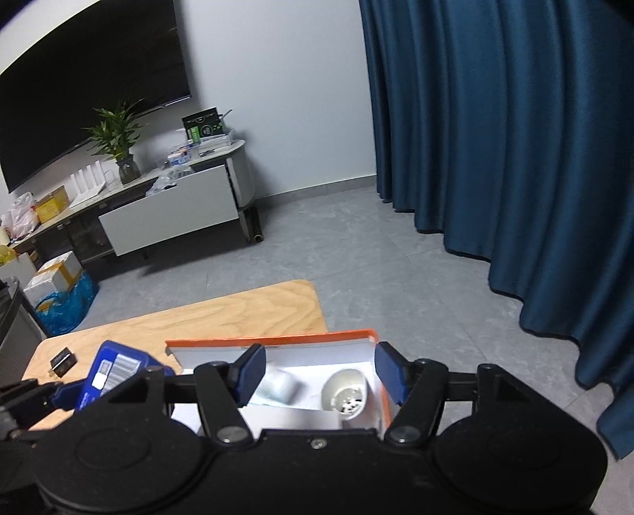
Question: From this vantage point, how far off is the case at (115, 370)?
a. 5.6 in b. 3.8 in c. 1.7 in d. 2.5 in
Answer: a

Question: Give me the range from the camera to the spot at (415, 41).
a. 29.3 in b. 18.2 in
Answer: a

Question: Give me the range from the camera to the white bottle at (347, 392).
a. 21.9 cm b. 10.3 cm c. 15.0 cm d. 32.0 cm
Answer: a

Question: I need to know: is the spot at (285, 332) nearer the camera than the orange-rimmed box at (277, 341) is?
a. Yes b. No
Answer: b

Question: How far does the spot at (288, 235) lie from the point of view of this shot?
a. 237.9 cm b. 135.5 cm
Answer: b

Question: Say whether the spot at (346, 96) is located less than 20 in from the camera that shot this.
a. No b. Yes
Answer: a

